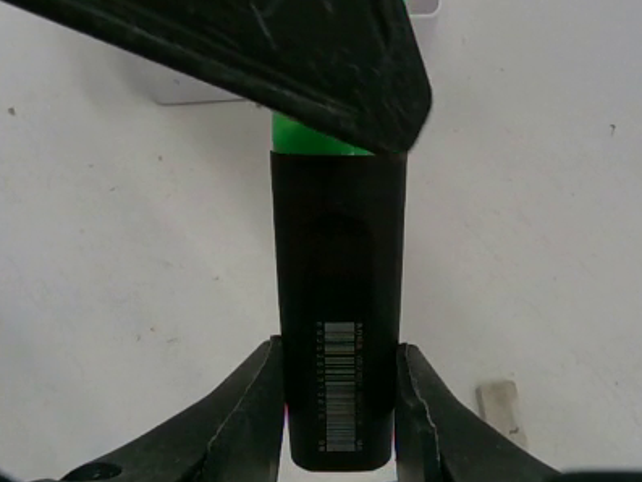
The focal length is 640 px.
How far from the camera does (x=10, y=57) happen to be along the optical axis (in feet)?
1.510

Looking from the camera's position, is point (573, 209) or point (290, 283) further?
point (573, 209)

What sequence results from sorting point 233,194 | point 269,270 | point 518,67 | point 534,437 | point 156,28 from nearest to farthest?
point 156,28
point 534,437
point 269,270
point 233,194
point 518,67

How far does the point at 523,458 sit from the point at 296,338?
6.5 cm

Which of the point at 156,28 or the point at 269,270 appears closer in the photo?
the point at 156,28

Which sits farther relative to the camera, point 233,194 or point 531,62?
point 531,62

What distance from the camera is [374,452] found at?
0.144m

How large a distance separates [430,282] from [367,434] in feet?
0.807

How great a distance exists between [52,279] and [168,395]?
10.2cm

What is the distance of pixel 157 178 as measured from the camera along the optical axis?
0.414 m

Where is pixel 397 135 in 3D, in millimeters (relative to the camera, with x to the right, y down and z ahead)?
(13, -17, 105)

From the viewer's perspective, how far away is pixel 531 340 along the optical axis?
36.3cm

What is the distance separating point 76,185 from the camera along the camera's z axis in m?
0.411

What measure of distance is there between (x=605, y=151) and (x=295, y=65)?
0.389 meters

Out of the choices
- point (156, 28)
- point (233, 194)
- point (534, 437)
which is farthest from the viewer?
point (233, 194)

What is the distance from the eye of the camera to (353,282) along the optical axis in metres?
0.132

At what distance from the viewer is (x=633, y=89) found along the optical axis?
0.455 m

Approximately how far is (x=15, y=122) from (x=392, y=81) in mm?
396

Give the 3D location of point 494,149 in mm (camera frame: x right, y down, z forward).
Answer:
(118, -62, 428)

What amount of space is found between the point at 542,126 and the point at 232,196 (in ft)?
0.717

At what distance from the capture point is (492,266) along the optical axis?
1.266 feet

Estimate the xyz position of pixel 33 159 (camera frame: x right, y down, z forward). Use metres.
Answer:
(-0.182, -0.051, 0.420)

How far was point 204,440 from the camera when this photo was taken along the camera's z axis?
88 mm
